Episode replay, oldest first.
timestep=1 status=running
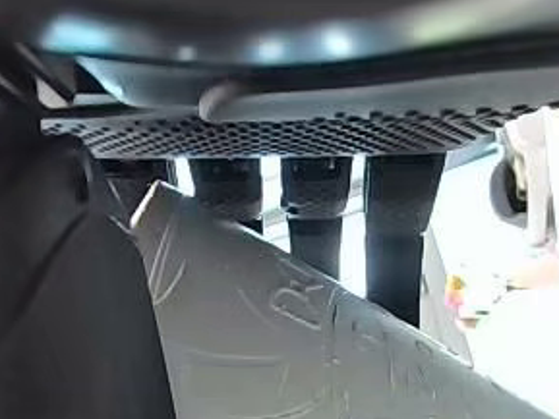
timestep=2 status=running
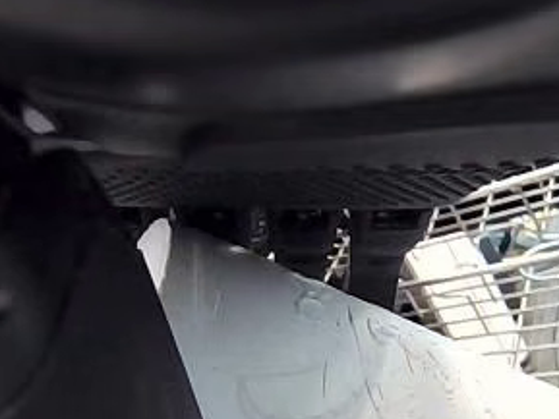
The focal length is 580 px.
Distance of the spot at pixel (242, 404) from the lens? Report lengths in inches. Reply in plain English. Close to 3.6 in.
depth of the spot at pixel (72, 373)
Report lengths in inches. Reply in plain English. That's 2.1 in.
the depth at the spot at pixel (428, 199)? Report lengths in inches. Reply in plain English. Close to 3.7 in.
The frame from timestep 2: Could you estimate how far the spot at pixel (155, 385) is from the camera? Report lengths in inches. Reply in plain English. Depth: 2.5 in.
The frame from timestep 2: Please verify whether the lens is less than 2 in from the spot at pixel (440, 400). No.
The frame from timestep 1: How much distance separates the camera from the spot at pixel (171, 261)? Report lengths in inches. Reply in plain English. About 3.7 in from the camera.
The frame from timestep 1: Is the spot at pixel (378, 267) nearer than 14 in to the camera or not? Yes.
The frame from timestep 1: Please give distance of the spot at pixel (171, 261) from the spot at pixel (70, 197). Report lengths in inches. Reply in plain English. About 1.5 in apart.
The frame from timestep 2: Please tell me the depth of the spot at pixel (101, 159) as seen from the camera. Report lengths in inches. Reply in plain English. About 2.6 in from the camera.
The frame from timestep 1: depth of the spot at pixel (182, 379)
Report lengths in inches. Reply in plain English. The camera is 3.3 in from the spot at pixel (182, 379).
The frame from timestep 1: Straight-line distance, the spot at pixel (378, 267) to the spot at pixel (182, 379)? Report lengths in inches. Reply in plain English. Close to 3.0 in.
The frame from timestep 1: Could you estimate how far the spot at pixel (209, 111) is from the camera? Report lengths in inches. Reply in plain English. The depth is 2.4 in.
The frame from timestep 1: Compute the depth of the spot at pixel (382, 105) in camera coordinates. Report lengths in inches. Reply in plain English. About 2.5 in from the camera.
